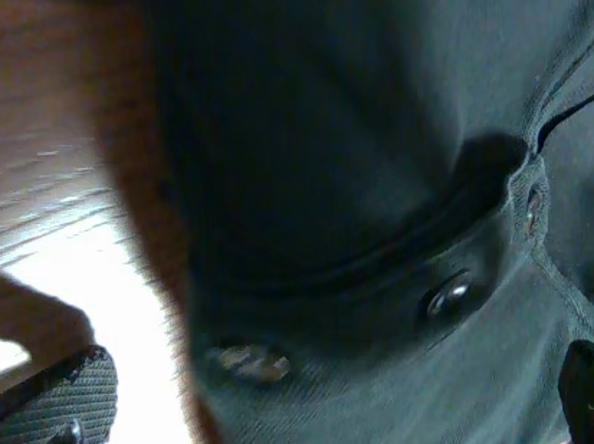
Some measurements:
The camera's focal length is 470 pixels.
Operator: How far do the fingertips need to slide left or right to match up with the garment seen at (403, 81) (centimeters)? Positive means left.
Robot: -1.3
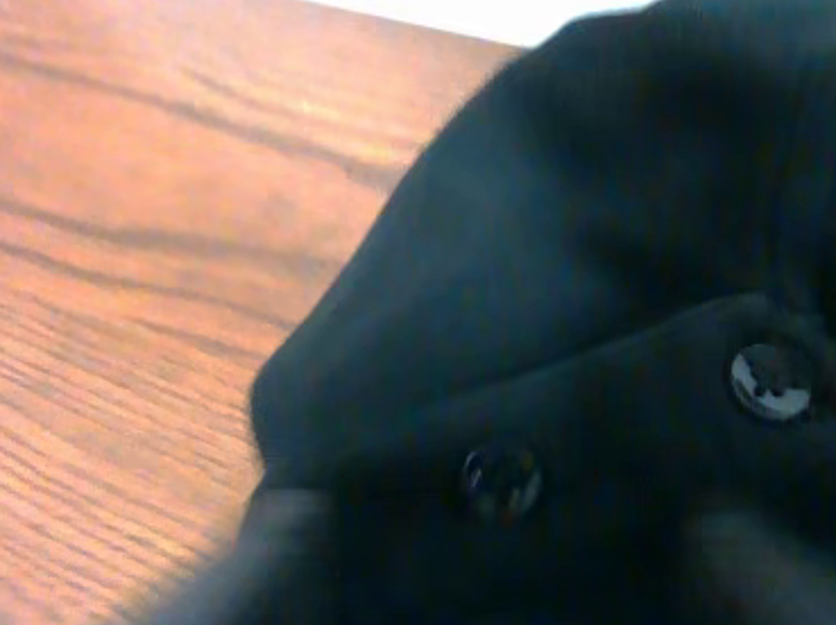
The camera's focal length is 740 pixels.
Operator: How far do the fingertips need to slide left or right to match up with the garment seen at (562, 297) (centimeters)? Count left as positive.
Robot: -1.3
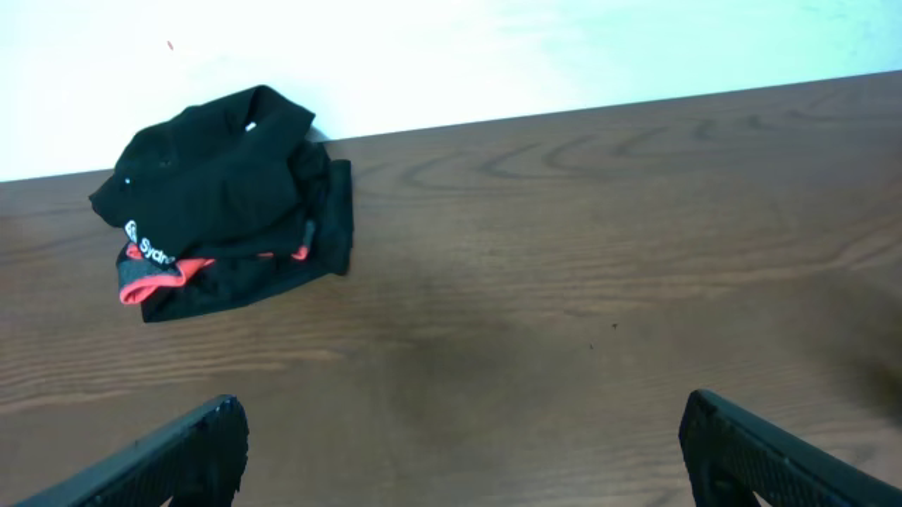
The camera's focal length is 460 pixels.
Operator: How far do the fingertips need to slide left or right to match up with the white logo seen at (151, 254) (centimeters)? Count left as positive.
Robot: 27.7
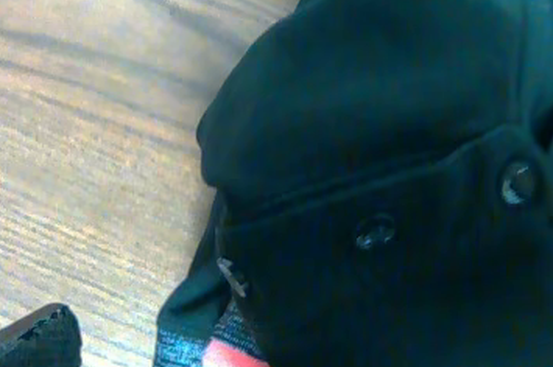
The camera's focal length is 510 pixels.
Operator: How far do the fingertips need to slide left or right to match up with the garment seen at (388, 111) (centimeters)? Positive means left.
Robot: -2.8
